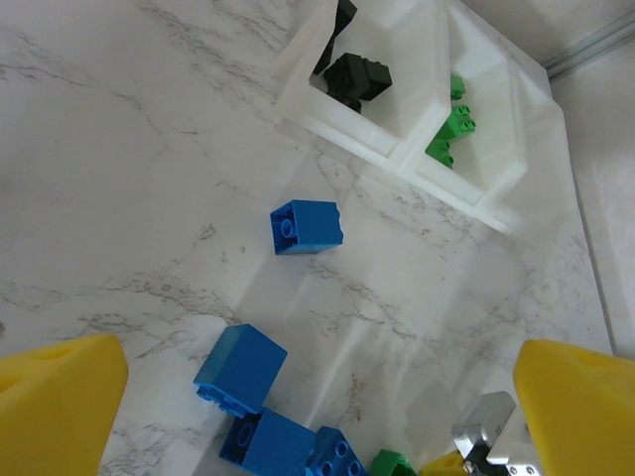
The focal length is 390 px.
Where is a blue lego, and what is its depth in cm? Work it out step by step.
Position in the image: (305, 227)
Opposite edges: (272, 228), (339, 225)
Span in pixels = sqrt((339 - 272)^2 + (228 - 225)^2) = 67 px
Actual span: about 4.9 cm
Distance = focal length * actual span / span in pixels = 390 * 4.9 / 67 = 28.5 cm
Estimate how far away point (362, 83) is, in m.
0.33
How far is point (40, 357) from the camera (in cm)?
7.7
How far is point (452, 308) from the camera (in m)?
0.39
